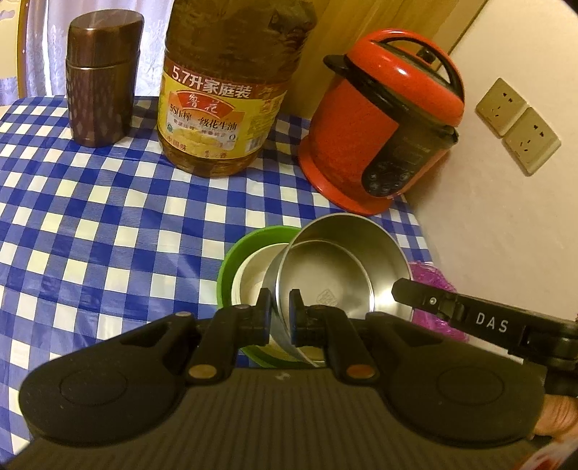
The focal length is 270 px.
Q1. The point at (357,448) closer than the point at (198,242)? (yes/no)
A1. yes

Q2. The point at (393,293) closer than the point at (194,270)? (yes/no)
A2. yes

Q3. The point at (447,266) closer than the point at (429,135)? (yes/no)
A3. no

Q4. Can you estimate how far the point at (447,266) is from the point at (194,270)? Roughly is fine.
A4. Approximately 43 centimetres.

